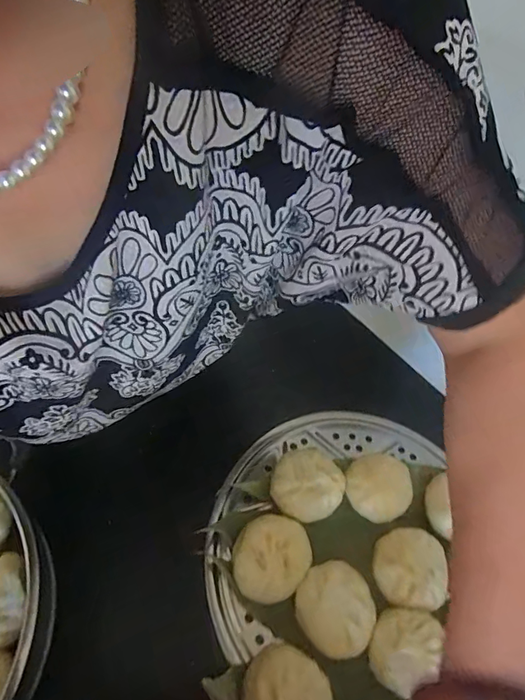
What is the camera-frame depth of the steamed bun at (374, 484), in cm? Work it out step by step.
Edges: (378, 453), (378, 524)
Real size across the line of sight ≈ 7.5 cm
Size in pixels = 524 − 453 = 71 px
Focal length ≈ 430 px
Distance = focal length × real size / size in pixels = 430 × 7.5 / 71 = 45.4 cm
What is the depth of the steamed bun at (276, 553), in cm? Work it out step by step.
Edges: (272, 513), (272, 604)
Real size across the line of sight ≈ 8.6 cm
Size in pixels = 604 − 513 = 91 px
Distance = focal length × real size / size in pixels = 430 × 8.6 / 91 = 40.6 cm
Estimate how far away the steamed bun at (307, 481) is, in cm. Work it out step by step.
Edges: (306, 447), (306, 523)
Real size across the line of sight ≈ 8.0 cm
Size in pixels = 523 − 447 = 76 px
Distance = focal length × real size / size in pixels = 430 × 8.0 / 76 = 45.3 cm
